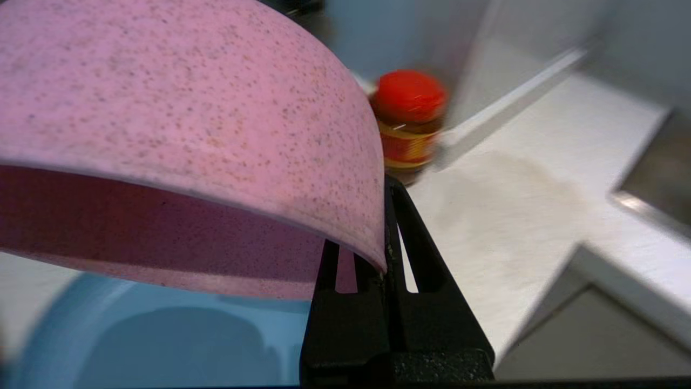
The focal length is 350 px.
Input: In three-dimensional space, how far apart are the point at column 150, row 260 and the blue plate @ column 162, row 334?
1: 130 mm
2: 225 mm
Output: 1
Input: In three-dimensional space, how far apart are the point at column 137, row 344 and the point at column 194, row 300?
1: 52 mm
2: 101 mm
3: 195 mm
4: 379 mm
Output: 1
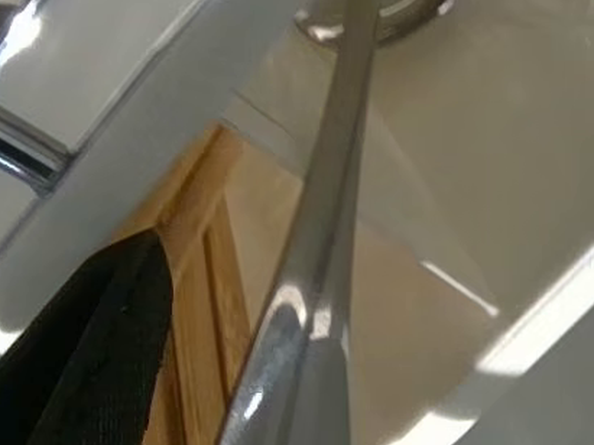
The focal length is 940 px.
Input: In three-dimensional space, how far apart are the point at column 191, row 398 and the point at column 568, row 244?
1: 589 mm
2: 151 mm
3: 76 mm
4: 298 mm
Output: 3
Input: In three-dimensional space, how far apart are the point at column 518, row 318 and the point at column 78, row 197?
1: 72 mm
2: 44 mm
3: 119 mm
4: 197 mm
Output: 1
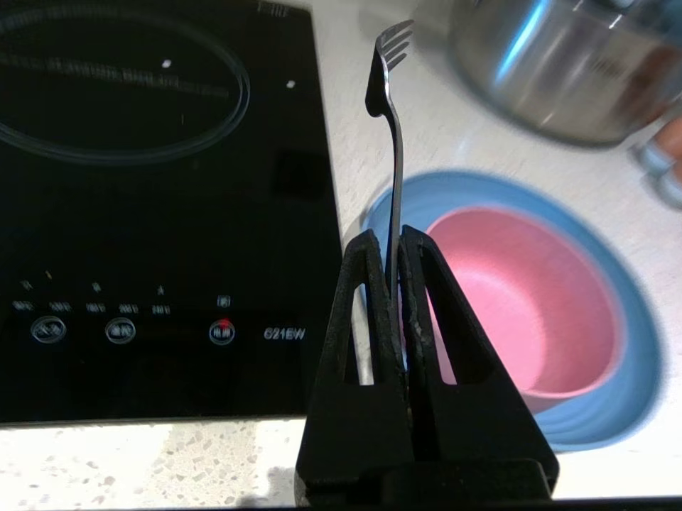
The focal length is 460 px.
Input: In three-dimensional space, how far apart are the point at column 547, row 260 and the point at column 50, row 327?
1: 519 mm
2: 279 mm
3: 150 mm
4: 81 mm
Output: 2
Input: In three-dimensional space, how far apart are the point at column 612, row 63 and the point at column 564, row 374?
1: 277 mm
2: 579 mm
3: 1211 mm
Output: 1
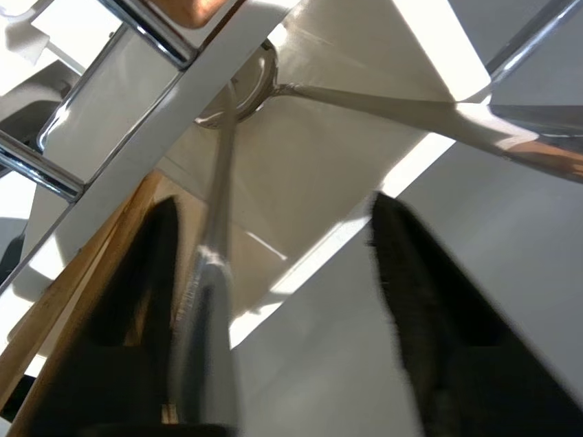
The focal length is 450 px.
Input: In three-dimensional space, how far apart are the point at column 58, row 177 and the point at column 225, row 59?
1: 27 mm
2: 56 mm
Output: 2
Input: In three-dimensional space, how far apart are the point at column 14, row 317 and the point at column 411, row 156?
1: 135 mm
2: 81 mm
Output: 1
